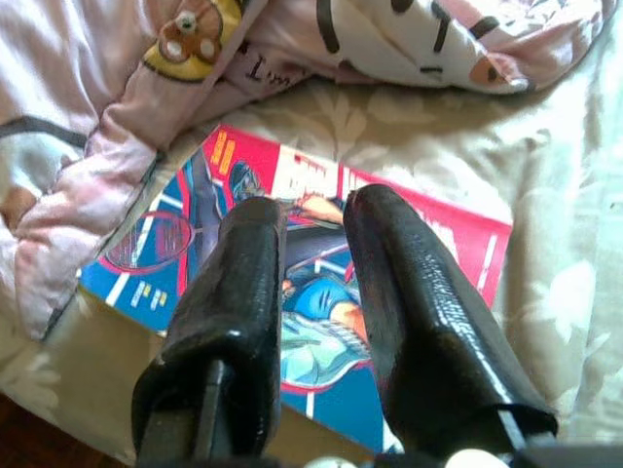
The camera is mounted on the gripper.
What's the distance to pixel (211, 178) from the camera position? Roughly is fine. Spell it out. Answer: Twenty-seven centimetres
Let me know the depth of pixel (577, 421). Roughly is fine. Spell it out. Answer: Eighteen centimetres
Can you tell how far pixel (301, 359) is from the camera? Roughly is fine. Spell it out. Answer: Twenty centimetres
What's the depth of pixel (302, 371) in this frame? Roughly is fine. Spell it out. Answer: Twenty centimetres
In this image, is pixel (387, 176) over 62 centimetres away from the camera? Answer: No
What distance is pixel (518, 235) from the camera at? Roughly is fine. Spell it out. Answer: Twenty-four centimetres
